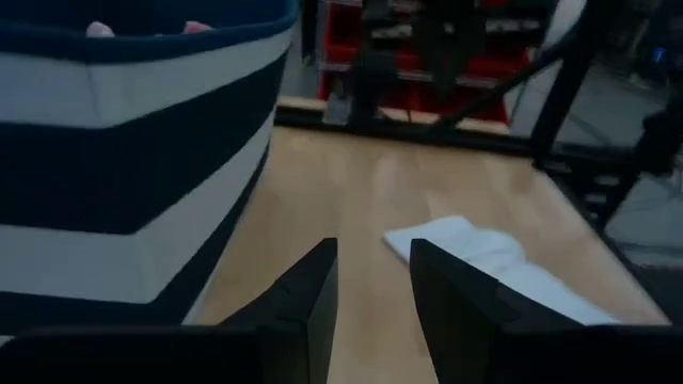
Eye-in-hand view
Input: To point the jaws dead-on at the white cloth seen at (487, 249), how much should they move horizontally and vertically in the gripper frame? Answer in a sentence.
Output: Move 16.4 centimeters right and 15.0 centimeters down.
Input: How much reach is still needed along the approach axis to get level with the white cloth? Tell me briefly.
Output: About 27.7 centimeters along the axis.
